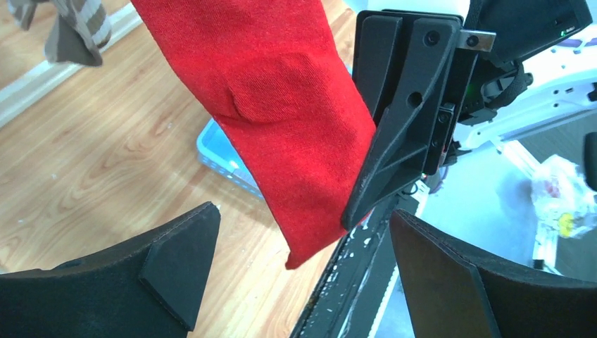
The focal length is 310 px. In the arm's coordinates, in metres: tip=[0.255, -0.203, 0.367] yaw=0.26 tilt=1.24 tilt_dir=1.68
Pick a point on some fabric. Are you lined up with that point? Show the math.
Fabric: pixel (249, 52)
Going straight down, the gripper lands at: (292, 214)
Gap right in the image ≈ -0.036 m
Gap up in the image ≈ 0.066 m
Image right, in the arm's axes = (cos(yaw), sin(yaw)) = (cos(0.26), sin(0.26)) = (0.966, 0.257)
Image up, in the arm's axes = (-sin(yaw), cos(yaw)) = (-0.257, 0.966)
Move = gap right × image right + gap up × image up = -0.036 × (0.966, 0.257) + 0.066 × (-0.257, 0.966) = (-0.052, 0.055) m
New position = tip + move = (0.255, -0.203) + (-0.052, 0.055) = (0.203, -0.148) m
Length of the move = √((-0.052)² + 0.055²) = 0.076 m
Lined up (within 0.02 m)? 0.076 ≥ 0.02, so no
